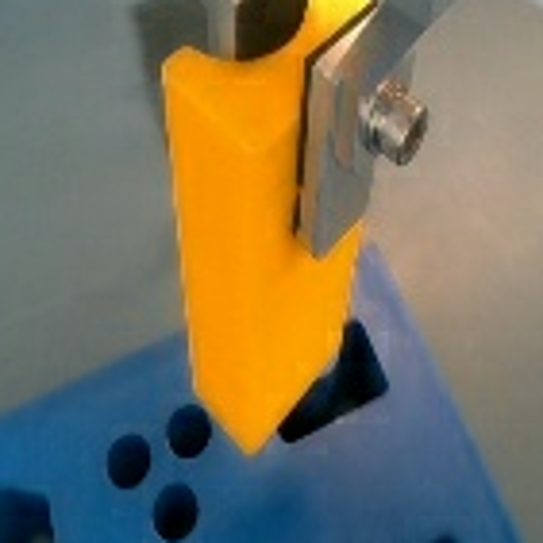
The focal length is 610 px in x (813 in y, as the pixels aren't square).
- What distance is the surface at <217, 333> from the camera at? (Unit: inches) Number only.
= 6.6
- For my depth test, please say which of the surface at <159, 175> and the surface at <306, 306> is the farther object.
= surface at <159, 175>
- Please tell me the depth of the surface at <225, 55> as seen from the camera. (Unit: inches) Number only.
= 5.2
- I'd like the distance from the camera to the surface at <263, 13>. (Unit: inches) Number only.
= 5.1
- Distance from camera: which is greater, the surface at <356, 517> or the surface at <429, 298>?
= surface at <429, 298>
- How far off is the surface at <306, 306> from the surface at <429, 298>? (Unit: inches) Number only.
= 7.3
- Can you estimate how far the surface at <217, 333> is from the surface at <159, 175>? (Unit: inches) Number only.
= 9.1
